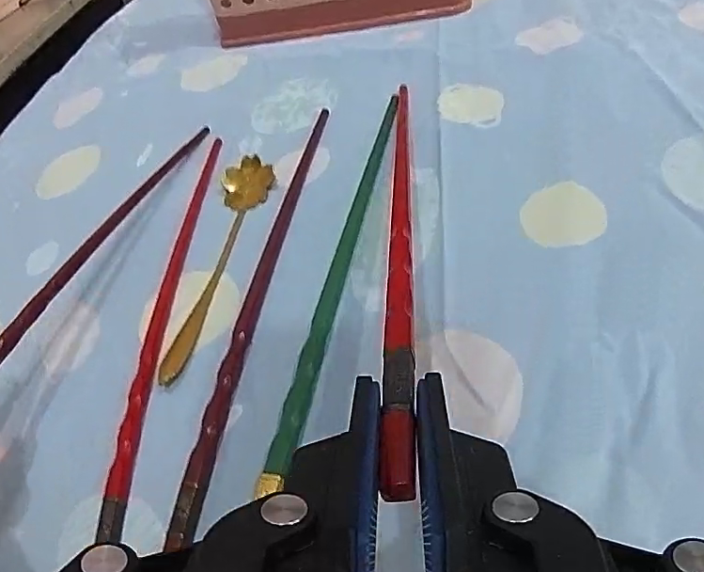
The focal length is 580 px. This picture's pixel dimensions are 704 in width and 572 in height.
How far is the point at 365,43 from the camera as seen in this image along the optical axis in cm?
33.8

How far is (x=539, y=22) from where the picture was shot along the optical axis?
314 mm

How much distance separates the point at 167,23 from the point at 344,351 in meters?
0.403

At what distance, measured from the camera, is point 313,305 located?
22.0 centimetres

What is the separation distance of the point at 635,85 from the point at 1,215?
1.273 feet

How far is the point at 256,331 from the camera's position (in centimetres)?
21.8

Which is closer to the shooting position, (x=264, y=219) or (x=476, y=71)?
(x=264, y=219)

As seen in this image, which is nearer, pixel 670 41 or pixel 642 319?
pixel 642 319

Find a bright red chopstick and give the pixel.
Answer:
(398, 278)

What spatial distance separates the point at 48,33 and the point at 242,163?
414mm

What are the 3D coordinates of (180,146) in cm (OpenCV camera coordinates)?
(-10.0, -7.9, 32.1)

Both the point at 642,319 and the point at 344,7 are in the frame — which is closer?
the point at 642,319

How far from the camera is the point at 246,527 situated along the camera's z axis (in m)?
0.071

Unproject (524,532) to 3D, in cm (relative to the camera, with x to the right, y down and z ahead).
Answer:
(2.1, 3.2, 6.7)

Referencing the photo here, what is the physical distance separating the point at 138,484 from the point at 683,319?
195 mm

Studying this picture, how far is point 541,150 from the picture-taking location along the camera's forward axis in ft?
0.786

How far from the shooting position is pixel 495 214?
0.733 feet

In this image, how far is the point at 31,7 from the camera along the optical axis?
0.600m
